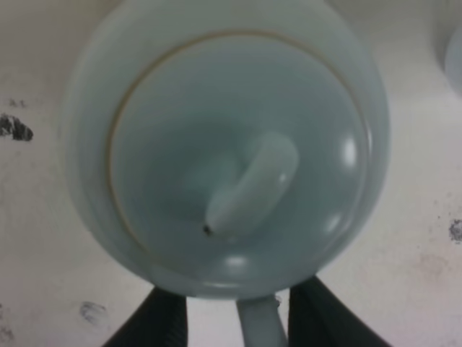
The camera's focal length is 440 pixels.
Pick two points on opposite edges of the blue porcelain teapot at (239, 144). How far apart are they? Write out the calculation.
True span ≈ 11.5 cm
Opposite edges: (88, 47), (363, 223)
Span in the image = sqrt((363 - 88)^2 + (223 - 47)^2) = 326 px
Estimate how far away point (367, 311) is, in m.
0.182
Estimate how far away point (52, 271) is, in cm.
15.9
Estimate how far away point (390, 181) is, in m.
0.165
